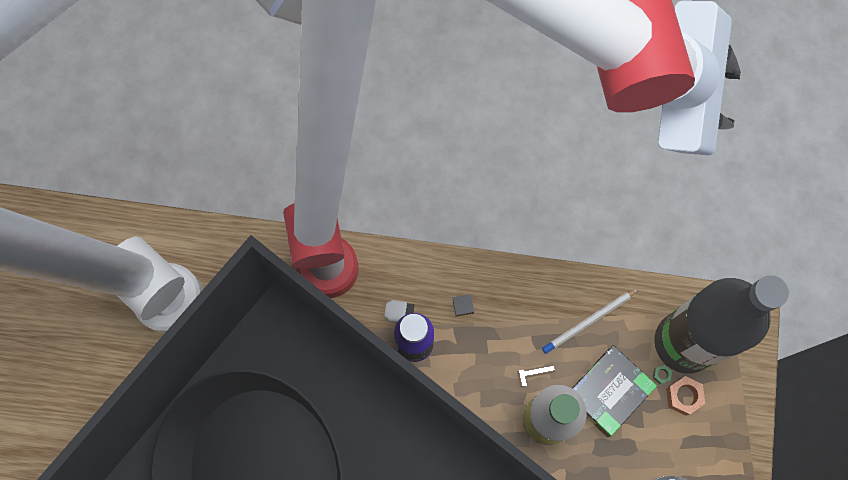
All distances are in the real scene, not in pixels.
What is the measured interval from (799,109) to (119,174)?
153.2cm

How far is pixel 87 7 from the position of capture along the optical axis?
226.6 centimetres

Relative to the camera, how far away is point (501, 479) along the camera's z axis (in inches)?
44.33

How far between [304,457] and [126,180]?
126.5cm

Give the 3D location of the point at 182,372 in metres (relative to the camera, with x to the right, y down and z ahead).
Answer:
(-0.275, 0.151, 1.110)

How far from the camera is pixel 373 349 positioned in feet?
3.44

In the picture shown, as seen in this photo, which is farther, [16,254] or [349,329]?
[349,329]

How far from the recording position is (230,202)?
2145 millimetres

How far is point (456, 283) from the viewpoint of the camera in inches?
46.79

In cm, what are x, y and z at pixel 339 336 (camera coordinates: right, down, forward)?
(-10.1, 11.6, 116.9)

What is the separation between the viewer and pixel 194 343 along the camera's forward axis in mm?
1077

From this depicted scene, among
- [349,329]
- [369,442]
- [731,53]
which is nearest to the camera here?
[731,53]

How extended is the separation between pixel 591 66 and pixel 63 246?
160.9 cm

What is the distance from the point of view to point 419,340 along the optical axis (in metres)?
1.06

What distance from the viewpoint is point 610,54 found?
575mm

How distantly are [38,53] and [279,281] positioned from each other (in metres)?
1.38

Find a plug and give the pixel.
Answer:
[397,310]

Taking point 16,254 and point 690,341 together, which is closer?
point 16,254

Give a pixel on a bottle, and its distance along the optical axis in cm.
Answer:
[554, 415], 99.5 cm
